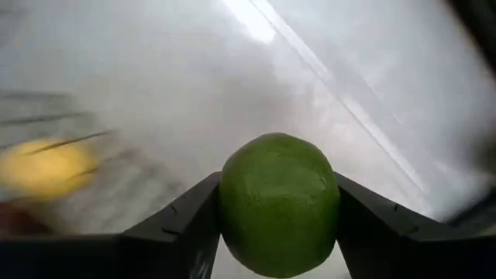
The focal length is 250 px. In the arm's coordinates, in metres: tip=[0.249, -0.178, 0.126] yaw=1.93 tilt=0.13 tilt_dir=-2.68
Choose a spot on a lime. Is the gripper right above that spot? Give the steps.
Lime: pixel (280, 203)
Where the gripper would land: (275, 183)
Error right in the image ≈ -0.001 m
Error up in the image ≈ 0.007 m (measured in the arm's xy plane; from this camera angle, the point appears below the landing spot)
Image right, in the arm's axes = (cos(yaw), sin(yaw)) = (cos(1.93), sin(1.93)) = (-0.352, 0.936)
Image up, in the arm's axes = (-sin(yaw), cos(yaw)) = (-0.936, -0.352)
Move = error right × image right + error up × image up = -0.001 × (-0.352, 0.936) + 0.007 × (-0.936, -0.352) = (-0.006, -0.003) m
Goal = tip + move = (0.249, -0.178) + (-0.006, -0.003) = (0.243, -0.181) m
Length of the move = √((-0.006)² + (-0.003)²) = 0.007 m
Lined up (within 0.02 m)? 0.007 < 0.02, so yes
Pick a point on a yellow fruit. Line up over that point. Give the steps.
Yellow fruit: pixel (43, 167)
Where the gripper would land: (275, 183)
Error right in the image ≈ -0.173 m
Error up in the image ≈ -0.022 m (measured in the arm's xy plane; from this camera angle, the point appears above the landing spot)
Image right, in the arm's axes = (cos(yaw), sin(yaw)) = (cos(1.93), sin(1.93)) = (-0.352, 0.936)
Image up, in the arm's axes = (-sin(yaw), cos(yaw)) = (-0.936, -0.352)
Move = error right × image right + error up × image up = -0.173 × (-0.352, 0.936) + (-0.022) × (-0.936, -0.352) = (0.081, -0.154) m
Goal = tip + move = (0.249, -0.178) + (0.081, -0.154) = (0.330, -0.332) m
Length of the move = √(0.081² + (-0.154)²) = 0.174 m
Lined up to begin with (within 0.02 m)? 0.174 ≥ 0.02, so no
